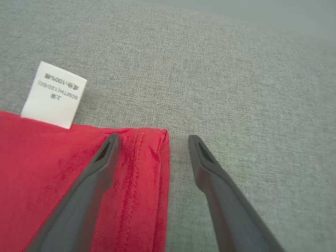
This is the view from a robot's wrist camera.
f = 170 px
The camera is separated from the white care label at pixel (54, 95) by 0.089 m.
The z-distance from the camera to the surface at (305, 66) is 0.173 m.
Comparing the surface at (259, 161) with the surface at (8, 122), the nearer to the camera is the surface at (8, 122).
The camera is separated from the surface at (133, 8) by 0.172 m.
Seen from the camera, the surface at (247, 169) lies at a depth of 0.113 m.
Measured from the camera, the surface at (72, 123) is 0.102 m away.
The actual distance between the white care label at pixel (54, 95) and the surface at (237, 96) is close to 0.125 m.
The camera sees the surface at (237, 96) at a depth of 0.137 m.
